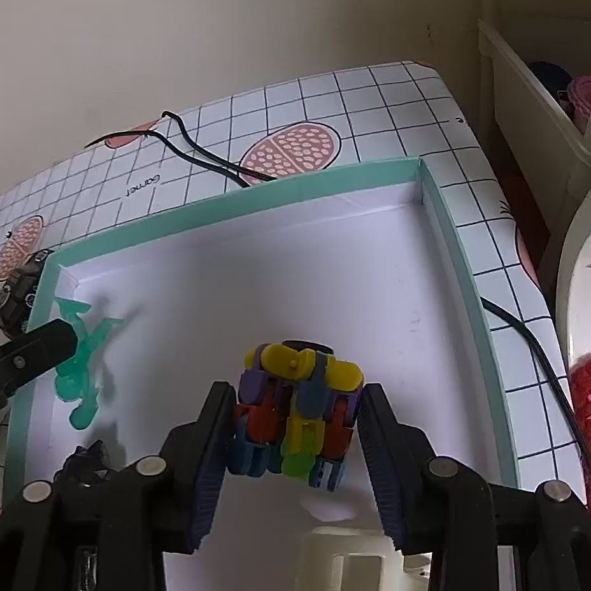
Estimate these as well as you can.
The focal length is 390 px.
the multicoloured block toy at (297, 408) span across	3.4 cm
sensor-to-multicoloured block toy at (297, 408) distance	10.2 cm
